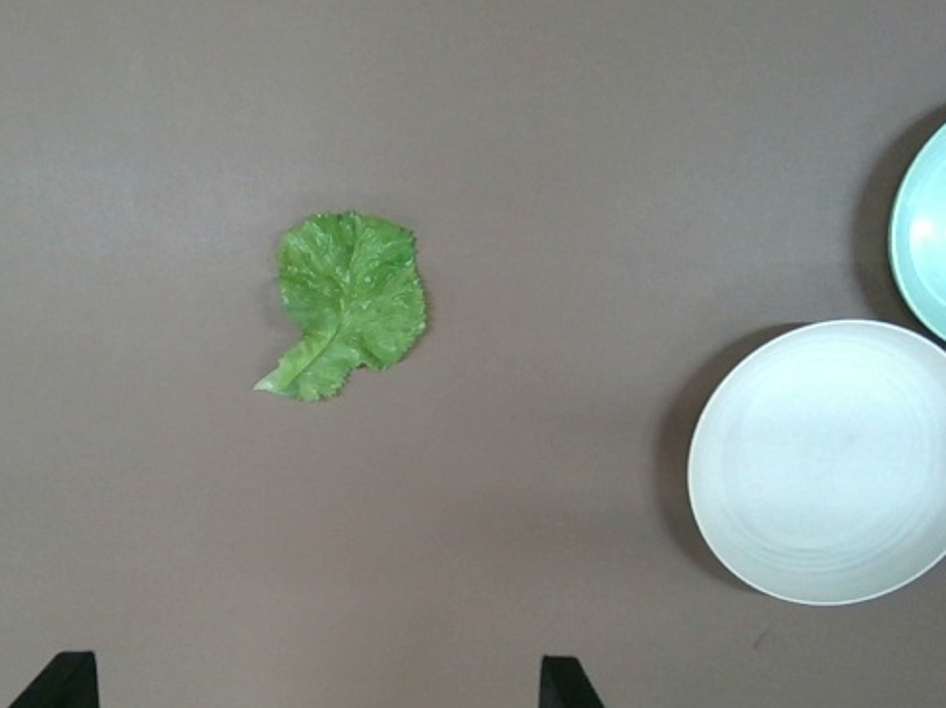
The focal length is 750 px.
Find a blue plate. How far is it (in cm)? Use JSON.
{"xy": [935, 203], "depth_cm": 55.1}
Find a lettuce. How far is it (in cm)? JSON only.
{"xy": [348, 276], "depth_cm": 59.1}
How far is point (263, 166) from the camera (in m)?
0.585
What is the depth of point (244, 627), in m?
0.650
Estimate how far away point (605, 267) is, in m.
0.581
